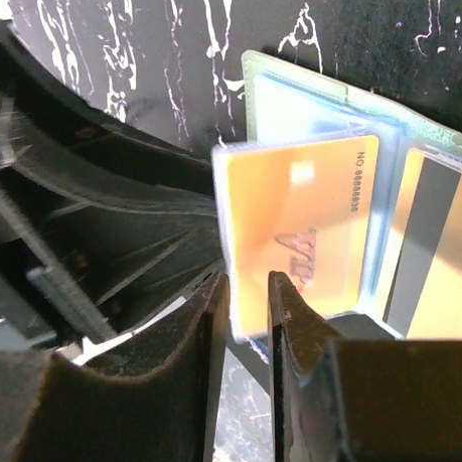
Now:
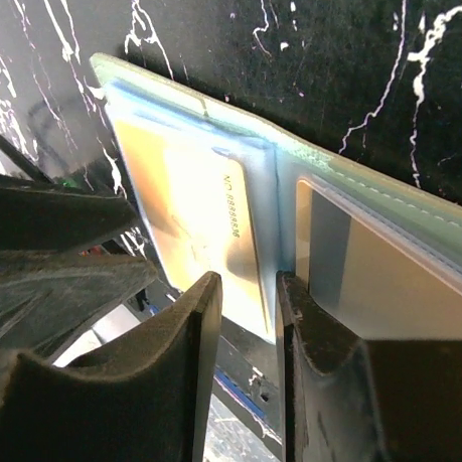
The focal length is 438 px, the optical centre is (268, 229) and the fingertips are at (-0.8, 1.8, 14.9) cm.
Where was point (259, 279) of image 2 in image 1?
[364, 246]
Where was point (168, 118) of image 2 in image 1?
[310, 102]
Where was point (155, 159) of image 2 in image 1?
[287, 138]
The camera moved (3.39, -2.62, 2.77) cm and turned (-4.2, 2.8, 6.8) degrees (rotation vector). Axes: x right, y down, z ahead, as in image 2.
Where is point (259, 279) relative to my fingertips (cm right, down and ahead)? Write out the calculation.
In image 1: (364, 246)
Lens distortion: small
Without the rotation = (364, 246) rotated by (4.2, -2.8, -6.8) degrees = (341, 204)
Disparity in x = 341 - 259 = 82 px
Pixels from centre = 341 - 268 = 73 px
Depth = (focal length * move right - pixels from centre * move ahead) / disparity = (438 * 3.39 - 73 * 2.77) / 82 = (1484.82 - 202.21) / 82 = 1282.61 / 82 = 15.6 cm
Right of the camera = (x - centre x) * depth / focal length = (259 - 268) * 15.6 / 438 = -0.3 cm
Down from the camera = (y - centre y) * depth / focal length = (279 - 229) * 15.6 / 438 = 1.8 cm
From the fingertips = (right, down, depth) - fingertips = (-0.3, 1.8, 15.6) - (-0.8, 1.8, 14.9) = (0.5, 0.0, 0.7) cm
Between the fingers? yes
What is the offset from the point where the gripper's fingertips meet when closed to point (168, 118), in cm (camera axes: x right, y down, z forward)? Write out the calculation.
In image 1: (310, 102)
Lens distortion: small
Without the rotation = (310, 102) rotated by (4.2, -2.8, -6.8) degrees = (272, 64)
Disparity in x = 272 - 168 = 104 px
Pixels from centre = 272 - 268 = 4 px
Depth = (focal length * move right - pixels from centre * move ahead) / disparity = (438 * 3.39 - 4 * 2.77) / 104 = (1484.82 - 11.08) / 104 = 1473.74 / 104 = 14.2 cm
Right of the camera = (x - centre x) * depth / focal length = (168 - 268) * 14.2 / 438 = -3.2 cm
Down from the camera = (y - centre y) * depth / focal length = (118 - 229) * 14.2 / 438 = -3.6 cm
From the fingertips = (right, down, depth) - fingertips = (-3.2, -3.6, 14.2) - (-0.8, 1.8, 14.9) = (-2.4, -5.4, -0.7) cm
Between the fingers? no
